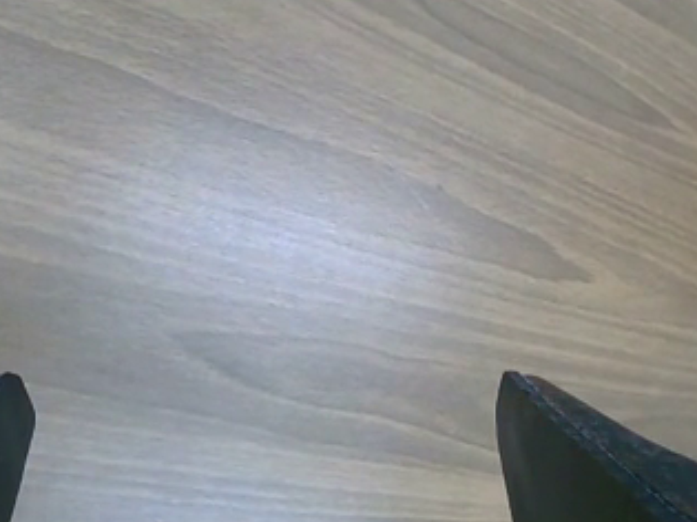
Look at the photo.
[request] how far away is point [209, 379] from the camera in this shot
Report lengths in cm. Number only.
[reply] 29.8
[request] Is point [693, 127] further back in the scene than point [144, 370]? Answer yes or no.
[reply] Yes.
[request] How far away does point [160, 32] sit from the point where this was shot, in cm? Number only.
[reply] 28.3
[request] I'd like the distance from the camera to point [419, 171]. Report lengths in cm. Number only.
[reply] 33.9
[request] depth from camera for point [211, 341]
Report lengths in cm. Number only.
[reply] 29.8
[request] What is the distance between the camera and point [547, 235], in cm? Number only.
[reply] 37.5
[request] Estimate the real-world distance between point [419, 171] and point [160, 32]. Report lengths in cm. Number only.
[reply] 11.2
